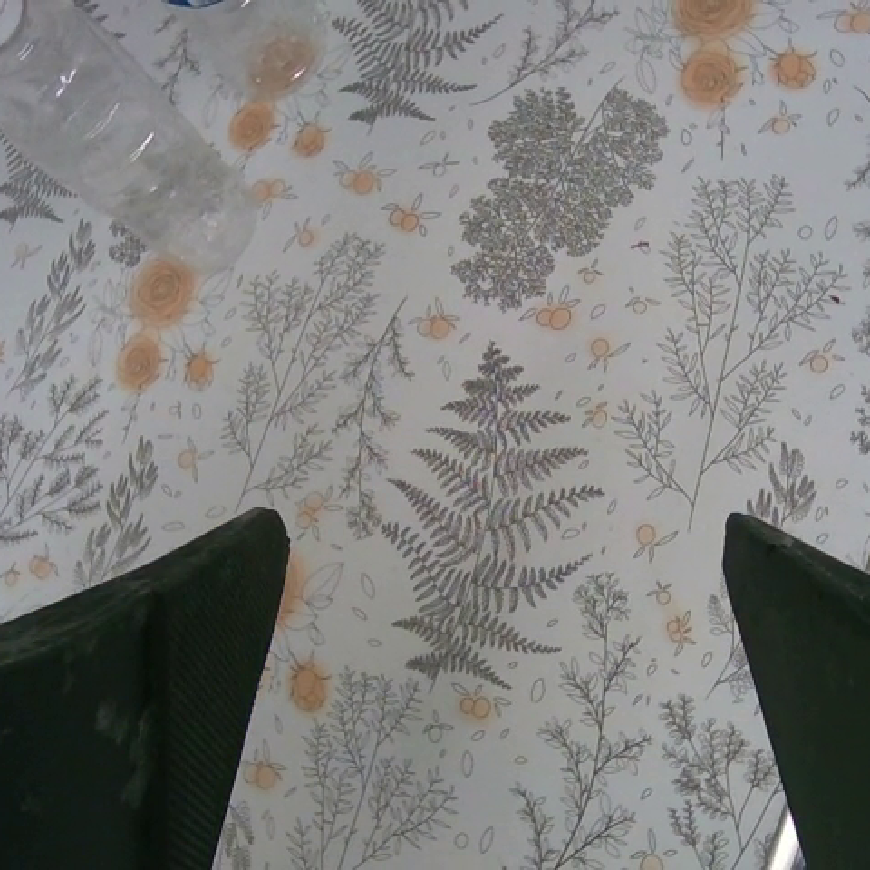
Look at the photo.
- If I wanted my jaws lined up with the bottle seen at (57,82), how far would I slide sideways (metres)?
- Left: 0.172 m
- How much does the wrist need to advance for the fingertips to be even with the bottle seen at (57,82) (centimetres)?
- 19.4 cm
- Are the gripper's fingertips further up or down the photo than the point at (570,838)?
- Up
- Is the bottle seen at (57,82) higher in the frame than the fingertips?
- Yes
